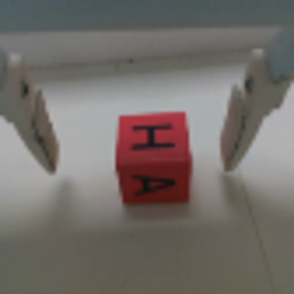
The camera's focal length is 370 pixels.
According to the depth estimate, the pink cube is 6 inches from the camera.
